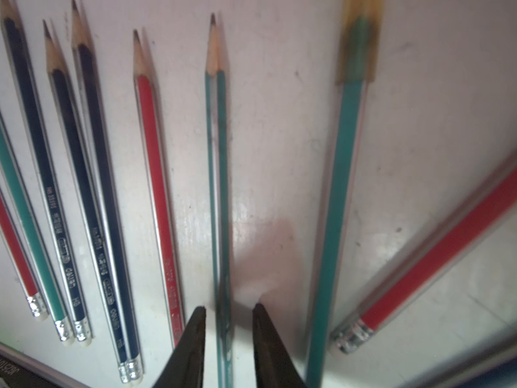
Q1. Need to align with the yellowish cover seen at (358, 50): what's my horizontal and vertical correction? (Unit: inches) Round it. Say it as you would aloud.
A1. right one inch, up four inches

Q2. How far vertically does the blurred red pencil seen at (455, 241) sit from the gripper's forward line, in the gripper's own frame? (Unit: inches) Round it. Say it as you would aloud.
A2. up two inches

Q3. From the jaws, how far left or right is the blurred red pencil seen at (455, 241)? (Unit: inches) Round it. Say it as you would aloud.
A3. right three inches

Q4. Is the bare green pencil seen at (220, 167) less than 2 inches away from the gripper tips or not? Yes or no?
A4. no

